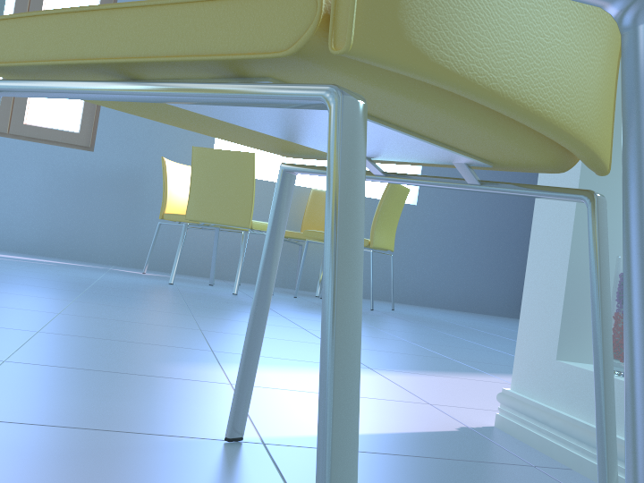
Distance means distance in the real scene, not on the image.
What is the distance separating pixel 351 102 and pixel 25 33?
12.5 inches

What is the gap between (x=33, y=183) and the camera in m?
5.12

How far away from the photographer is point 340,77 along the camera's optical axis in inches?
18.2

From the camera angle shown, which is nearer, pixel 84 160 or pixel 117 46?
pixel 117 46

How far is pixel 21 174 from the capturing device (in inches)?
201

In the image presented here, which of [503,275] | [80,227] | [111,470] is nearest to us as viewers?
[111,470]

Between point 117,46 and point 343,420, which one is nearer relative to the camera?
point 343,420

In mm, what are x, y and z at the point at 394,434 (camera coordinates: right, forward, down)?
(101, 1100, 267)

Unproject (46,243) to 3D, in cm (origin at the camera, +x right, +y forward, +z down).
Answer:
(-176, 514, 1)

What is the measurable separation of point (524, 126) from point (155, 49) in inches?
10.5

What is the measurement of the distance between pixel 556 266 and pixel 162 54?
822 millimetres

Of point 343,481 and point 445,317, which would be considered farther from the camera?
point 445,317

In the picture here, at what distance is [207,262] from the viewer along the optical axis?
5.35 m

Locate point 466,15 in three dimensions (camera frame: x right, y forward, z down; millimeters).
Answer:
(84, 455, -131)

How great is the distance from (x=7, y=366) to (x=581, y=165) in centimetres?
90

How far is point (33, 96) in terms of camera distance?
2.01ft

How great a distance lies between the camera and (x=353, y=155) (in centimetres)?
40

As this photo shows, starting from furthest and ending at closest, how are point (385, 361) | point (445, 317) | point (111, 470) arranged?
point (445, 317) > point (385, 361) > point (111, 470)

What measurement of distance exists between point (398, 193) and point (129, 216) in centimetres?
192

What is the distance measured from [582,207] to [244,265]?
4365mm

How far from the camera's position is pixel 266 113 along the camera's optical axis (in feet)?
2.00

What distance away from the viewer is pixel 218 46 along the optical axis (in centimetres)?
46

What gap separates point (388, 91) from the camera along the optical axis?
1.58 feet
